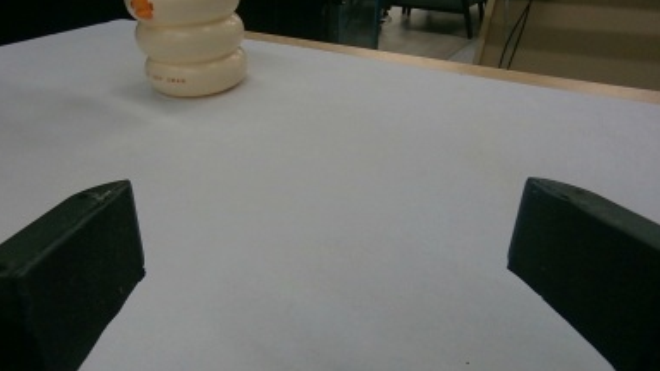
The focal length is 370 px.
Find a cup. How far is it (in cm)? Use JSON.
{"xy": [189, 45], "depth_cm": 32.9}
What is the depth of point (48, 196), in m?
0.240
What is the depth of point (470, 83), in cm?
36.4
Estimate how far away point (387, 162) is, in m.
0.255
